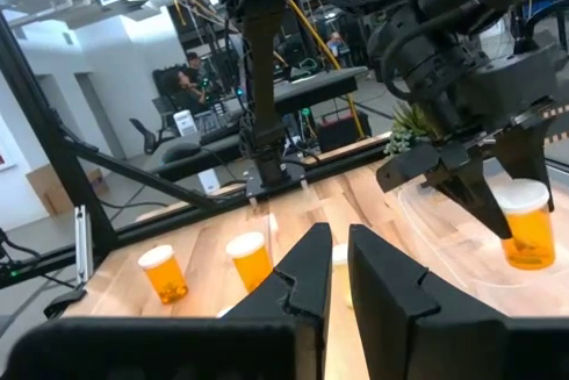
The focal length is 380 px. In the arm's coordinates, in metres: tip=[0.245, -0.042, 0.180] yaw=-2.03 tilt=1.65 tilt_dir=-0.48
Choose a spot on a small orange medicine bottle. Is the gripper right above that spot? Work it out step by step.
Small orange medicine bottle: at (530, 231)
Where the gripper would land: below the image
Error right in the image ≈ 0.139 m
Error up in the image ≈ 0.177 m
Image right, in the arm's axes = (cos(yaw), sin(yaw)) = (cos(-2.03), sin(-2.03)) = (-0.443, -0.896)
Image up, in the arm's axes = (-sin(yaw), cos(yaw)) = (0.896, -0.443)
Move = error right × image right + error up × image up = 0.139 × (-0.443, -0.896) + 0.177 × (0.896, -0.443) = (0.097, -0.203) m
Goal = tip + move = (0.245, -0.042) + (0.097, -0.203) = (0.342, -0.245) m
Distance to move = √(0.097² + (-0.203)²) = 0.225 m
Lined up (within 0.02 m)? 0.225 ≥ 0.02, so no
